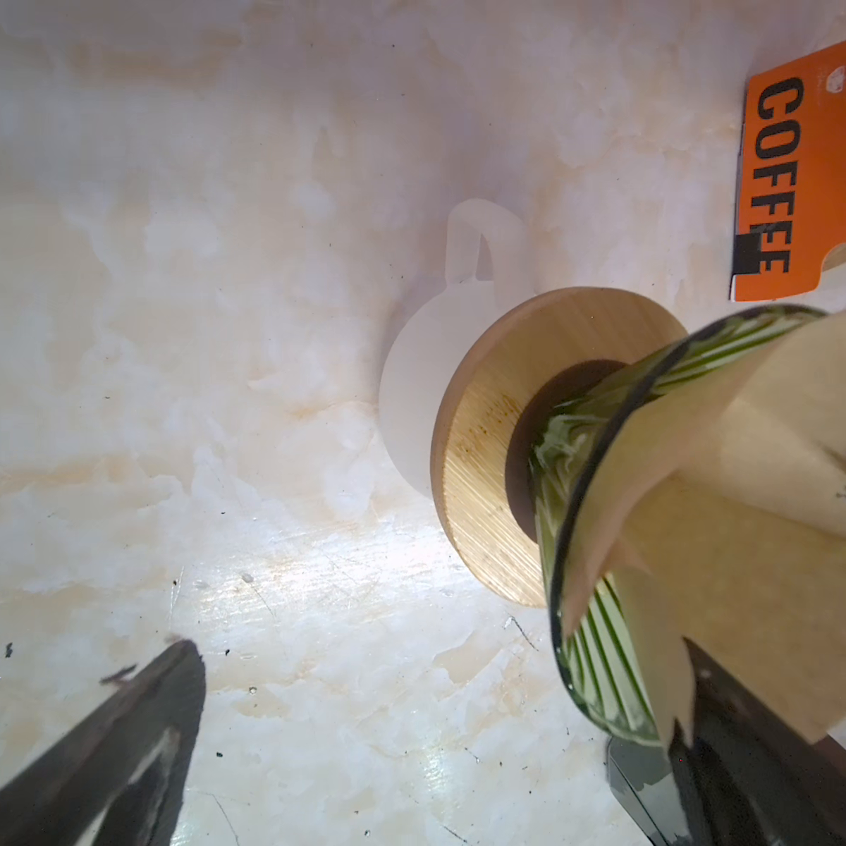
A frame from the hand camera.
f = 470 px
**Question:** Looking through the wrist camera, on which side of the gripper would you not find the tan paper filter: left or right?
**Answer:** left

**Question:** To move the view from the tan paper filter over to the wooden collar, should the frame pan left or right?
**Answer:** left

